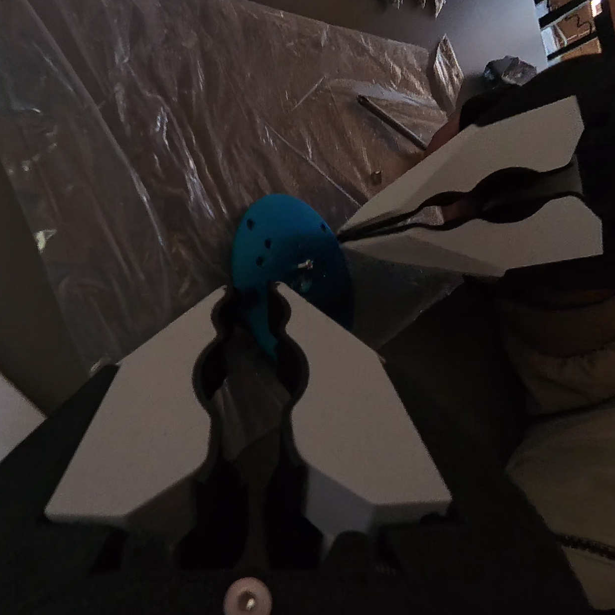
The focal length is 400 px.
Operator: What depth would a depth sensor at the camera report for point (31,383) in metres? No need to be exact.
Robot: It's 0.10m away.
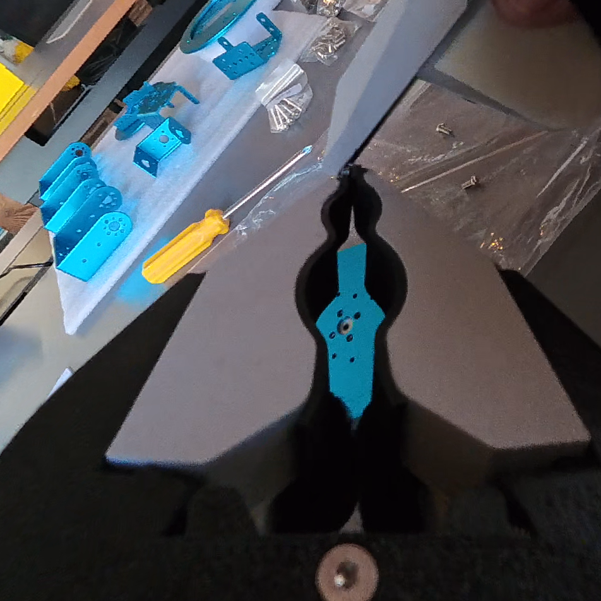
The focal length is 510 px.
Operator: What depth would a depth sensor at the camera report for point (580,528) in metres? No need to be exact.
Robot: It's 0.06m away.
